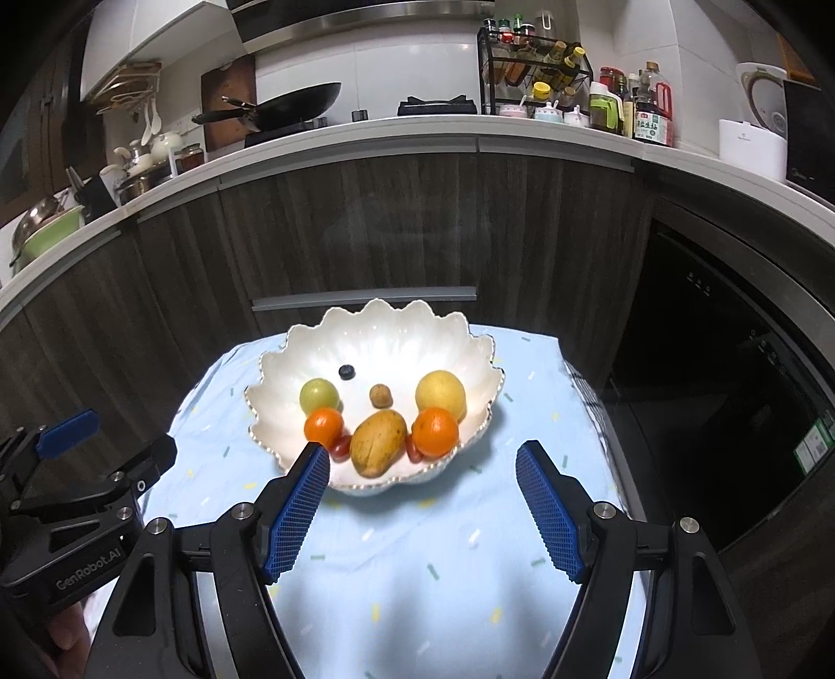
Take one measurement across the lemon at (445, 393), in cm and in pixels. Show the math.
Real size: about 5.2 cm
Edges: (417, 386), (465, 399)
Size in pixels = sqrt((465 - 417)^2 + (399 - 386)^2) = 50 px
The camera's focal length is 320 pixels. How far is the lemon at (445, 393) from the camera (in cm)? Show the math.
Depth = focal length * real size / size in pixels = 320 * 5.2 / 50 = 33.3 cm
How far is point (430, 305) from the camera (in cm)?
75.1
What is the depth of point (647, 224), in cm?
54.1
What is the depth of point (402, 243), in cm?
66.1
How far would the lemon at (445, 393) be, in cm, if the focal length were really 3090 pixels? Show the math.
Depth = focal length * real size / size in pixels = 3090 * 5.2 / 50 = 321.4 cm
